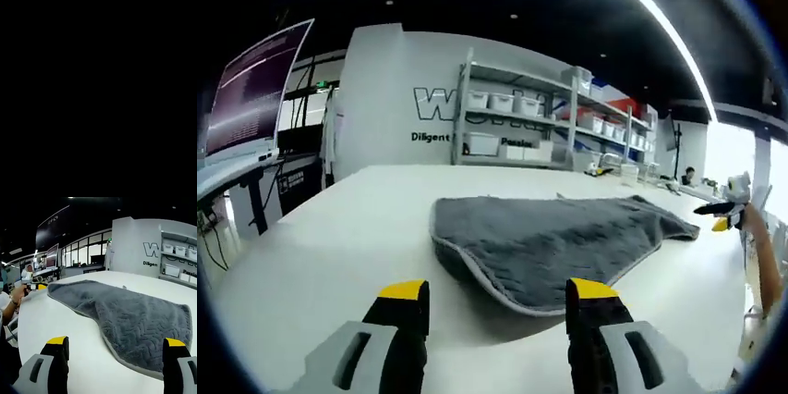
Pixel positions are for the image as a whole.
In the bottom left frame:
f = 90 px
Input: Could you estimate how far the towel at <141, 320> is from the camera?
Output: 0.212 m.
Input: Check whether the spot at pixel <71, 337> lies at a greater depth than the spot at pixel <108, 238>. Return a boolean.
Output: false
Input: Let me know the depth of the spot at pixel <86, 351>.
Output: The camera is 0.149 m from the spot at pixel <86, 351>.
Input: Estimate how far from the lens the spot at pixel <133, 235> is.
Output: 2.176 m or so.
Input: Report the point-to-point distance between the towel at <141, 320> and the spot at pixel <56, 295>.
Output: 0.417 m
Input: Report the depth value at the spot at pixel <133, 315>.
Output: About 0.240 m.
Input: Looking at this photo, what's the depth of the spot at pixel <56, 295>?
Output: 0.433 m or so.
